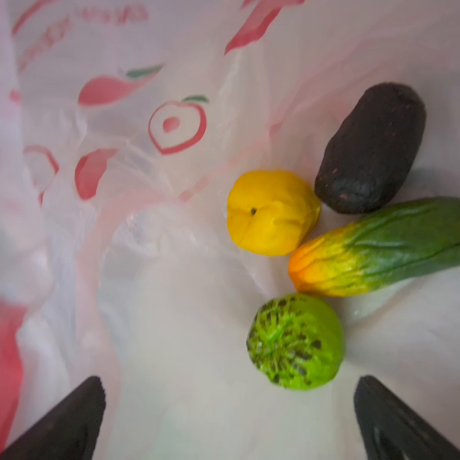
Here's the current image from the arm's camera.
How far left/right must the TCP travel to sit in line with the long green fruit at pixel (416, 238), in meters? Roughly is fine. 0.11 metres right
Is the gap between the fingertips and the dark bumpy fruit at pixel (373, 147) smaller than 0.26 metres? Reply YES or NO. YES
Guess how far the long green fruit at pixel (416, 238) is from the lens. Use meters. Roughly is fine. 0.15 metres
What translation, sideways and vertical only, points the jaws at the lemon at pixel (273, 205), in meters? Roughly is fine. 0.03 metres right, then 0.02 metres up
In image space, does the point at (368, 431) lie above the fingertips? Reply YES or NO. NO
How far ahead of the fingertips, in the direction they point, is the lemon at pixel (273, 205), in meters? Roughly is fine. 0.13 metres
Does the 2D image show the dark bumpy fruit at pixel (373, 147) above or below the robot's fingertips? above
